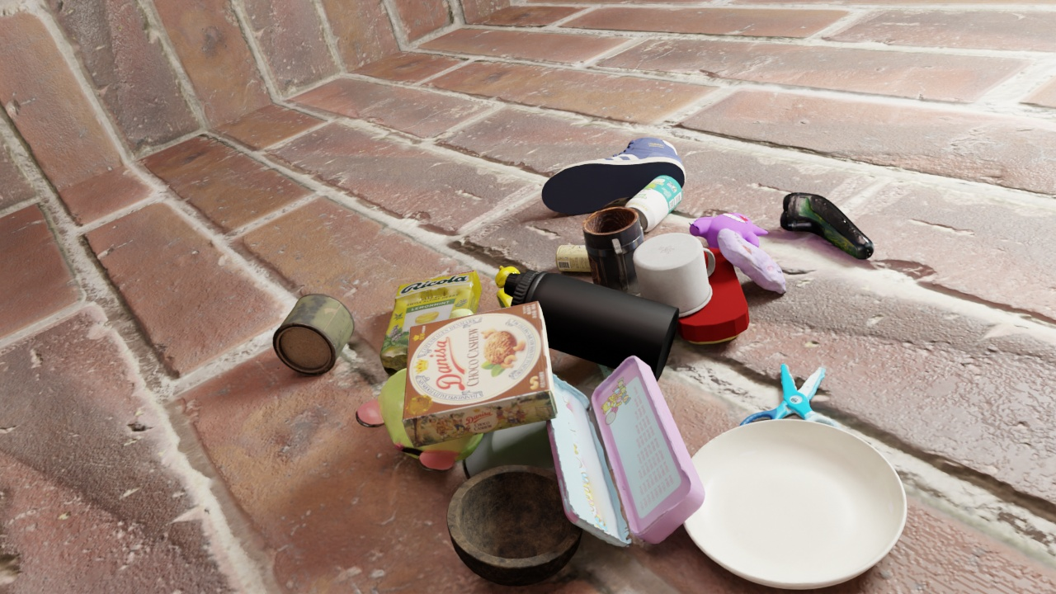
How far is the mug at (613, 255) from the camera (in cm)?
98.5
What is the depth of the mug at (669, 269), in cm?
89.1
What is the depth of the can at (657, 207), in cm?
115.9
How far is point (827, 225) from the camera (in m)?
0.968
